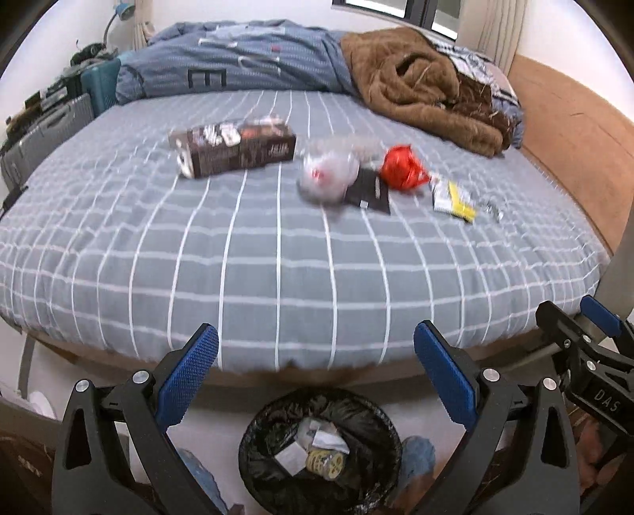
When point column 181, row 287 and point column 225, row 206 are compared by distance to the camera, the closer is point column 181, row 287.
When point column 405, row 398 and point column 308, row 243 are compared by distance to the camera, the closer is point column 308, row 243.
When point column 183, row 150 and point column 107, row 252 are compared by distance to the camera, the closer is point column 107, row 252.
Point column 316, row 218 appears at a camera distance of 25.7 centimeters.
The distance from point column 405, row 398 to point column 183, row 150 is 78.8 centimeters.
The actual distance between point column 107, row 252 and point column 308, row 243 is close to 22.1 centimeters.
